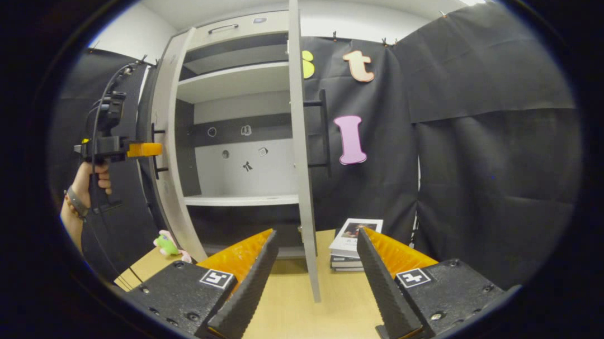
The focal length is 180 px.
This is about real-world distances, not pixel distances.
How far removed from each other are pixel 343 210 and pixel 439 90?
3.314 ft

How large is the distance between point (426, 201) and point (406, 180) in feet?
0.76

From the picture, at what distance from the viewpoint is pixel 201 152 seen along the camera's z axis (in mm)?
731

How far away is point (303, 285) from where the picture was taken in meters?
0.57

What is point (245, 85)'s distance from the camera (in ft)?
1.85

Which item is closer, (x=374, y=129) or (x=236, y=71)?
(x=236, y=71)

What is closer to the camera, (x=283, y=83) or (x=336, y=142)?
(x=283, y=83)

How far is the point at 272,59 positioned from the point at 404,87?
2.924 feet

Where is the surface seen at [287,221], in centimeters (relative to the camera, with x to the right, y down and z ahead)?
(-7.5, 29.2, 84.4)

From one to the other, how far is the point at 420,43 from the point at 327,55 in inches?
25.00

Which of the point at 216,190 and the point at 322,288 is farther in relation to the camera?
the point at 216,190

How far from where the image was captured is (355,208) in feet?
3.56

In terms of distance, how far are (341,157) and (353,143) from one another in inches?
4.56

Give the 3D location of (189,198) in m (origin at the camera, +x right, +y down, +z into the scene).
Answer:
(-0.393, 0.118, 0.535)

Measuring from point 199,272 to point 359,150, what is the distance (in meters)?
1.02

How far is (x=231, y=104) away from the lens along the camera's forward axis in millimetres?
698

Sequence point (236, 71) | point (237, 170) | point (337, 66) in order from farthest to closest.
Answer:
point (337, 66) → point (237, 170) → point (236, 71)

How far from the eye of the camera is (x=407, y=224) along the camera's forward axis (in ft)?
3.69

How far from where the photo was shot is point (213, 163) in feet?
2.44

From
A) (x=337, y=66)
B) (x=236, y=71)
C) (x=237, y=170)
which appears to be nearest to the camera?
(x=236, y=71)

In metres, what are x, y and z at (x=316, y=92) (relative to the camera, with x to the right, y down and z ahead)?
(0.082, -0.510, 0.966)

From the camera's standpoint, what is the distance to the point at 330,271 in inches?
24.57

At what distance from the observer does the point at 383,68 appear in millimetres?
936
